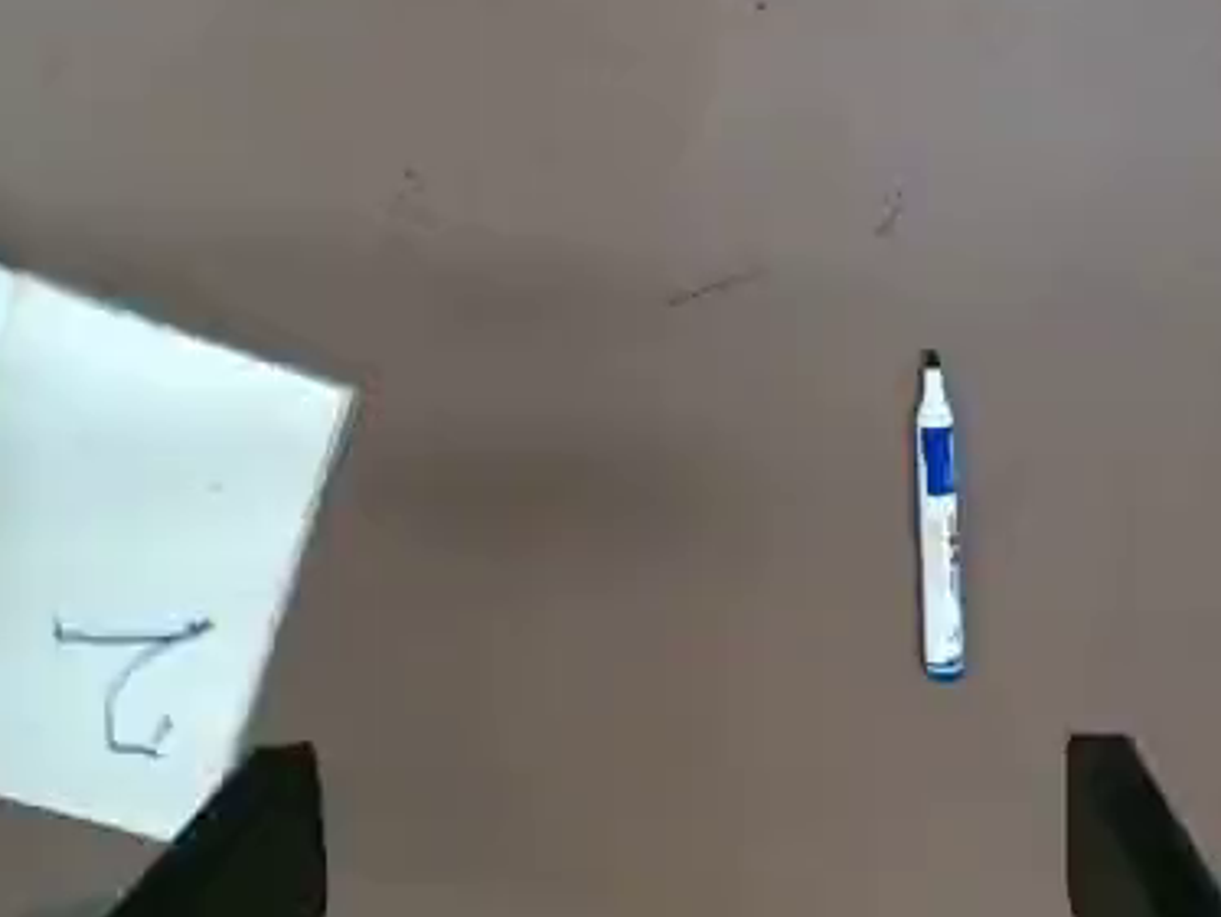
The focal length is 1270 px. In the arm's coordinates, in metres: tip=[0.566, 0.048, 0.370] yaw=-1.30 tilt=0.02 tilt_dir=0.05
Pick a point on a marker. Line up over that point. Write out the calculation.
Marker: pixel (935, 412)
Spot straight below the gripper: (752, 354)
Gap right in the picture ≈ 0.073 m
Gap up in the picture ≈ -0.023 m
Picture right, in the arm's axes = (cos(yaw), sin(yaw)) = (cos(-1.30), sin(-1.30)) = (0.267, -0.964)
Picture up, in the arm's axes = (-sin(yaw), cos(yaw)) = (0.964, 0.267)
Move = gap right · picture right + gap up · picture up = 0.073 · (0.267, -0.964) + (-0.023) · (0.964, 0.267) = (-0.003, -0.077) m
Goal = tip + move = (0.566, 0.048) + (-0.003, -0.077) = (0.563, -0.029) m
Distance to move = √((-0.003)² + (-0.077)²) = 0.077 m
Already lined up (within 0.02 m)? 0.077 ≥ 0.02, so no
